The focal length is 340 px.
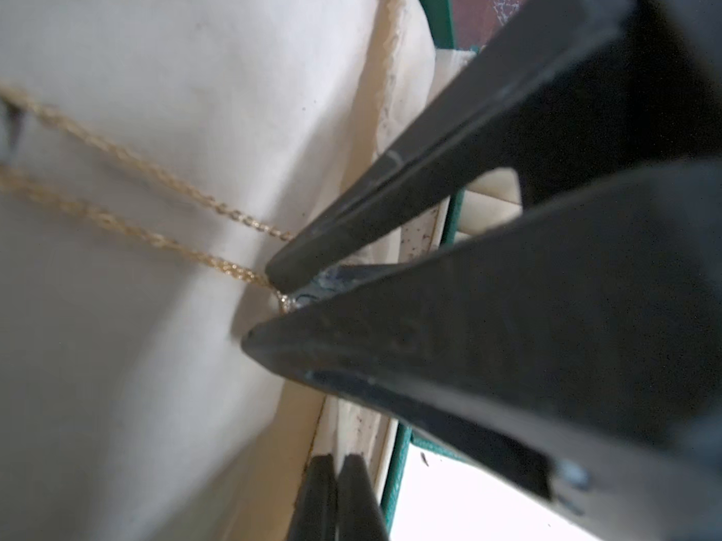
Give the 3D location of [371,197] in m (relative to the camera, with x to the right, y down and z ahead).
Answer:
(0.002, -0.014, 0.073)

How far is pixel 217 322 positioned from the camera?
92 mm

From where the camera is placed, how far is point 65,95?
1.89 inches

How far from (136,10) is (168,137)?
0.063ft

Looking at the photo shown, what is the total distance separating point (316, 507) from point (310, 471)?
1.2cm

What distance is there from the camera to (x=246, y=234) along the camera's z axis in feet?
0.312

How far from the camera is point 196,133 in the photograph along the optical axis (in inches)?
2.82

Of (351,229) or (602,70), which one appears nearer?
(602,70)

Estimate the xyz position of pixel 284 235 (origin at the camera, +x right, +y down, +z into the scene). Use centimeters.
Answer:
(-2.5, -1.0, 10.9)

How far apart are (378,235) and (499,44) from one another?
0.130 feet

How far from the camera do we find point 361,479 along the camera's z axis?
0.082 metres

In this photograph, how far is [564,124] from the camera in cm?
5.7

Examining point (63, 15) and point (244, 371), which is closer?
point (63, 15)

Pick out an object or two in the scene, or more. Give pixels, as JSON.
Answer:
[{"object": "thin gold jewelry chain", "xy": [144, 168]}]

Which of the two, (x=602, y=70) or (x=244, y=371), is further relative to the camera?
(x=244, y=371)

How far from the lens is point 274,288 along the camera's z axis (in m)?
0.107

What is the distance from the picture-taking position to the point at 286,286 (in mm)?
101

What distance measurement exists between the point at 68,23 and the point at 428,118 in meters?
0.058
